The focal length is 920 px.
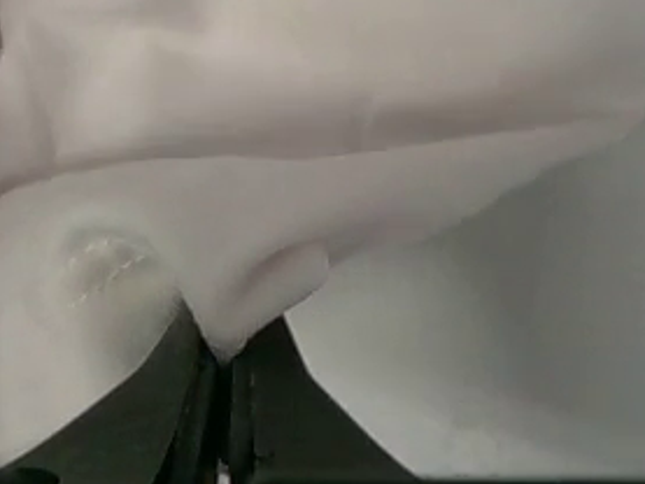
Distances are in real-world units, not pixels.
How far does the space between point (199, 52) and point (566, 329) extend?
0.357ft

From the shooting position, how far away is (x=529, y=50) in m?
0.184

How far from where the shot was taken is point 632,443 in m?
0.234

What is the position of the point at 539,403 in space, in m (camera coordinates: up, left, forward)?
(-0.041, -0.055, 0.238)

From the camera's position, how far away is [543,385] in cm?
23.4

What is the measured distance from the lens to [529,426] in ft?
0.800

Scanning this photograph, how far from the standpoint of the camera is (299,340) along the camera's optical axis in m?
0.256

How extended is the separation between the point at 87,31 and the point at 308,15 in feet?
0.175

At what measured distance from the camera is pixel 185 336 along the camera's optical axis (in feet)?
0.390

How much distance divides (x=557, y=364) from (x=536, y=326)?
1.2 cm

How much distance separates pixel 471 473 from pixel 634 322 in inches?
2.83

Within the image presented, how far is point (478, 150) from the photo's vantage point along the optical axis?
19.7cm

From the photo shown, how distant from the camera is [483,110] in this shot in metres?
0.193

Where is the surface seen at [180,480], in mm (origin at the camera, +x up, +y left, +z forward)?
(-20, 12, 77)

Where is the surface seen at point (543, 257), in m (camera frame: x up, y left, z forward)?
(-0.003, -0.051, 0.214)

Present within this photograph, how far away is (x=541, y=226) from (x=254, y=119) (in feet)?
0.227

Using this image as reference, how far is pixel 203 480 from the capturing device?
7.6 cm
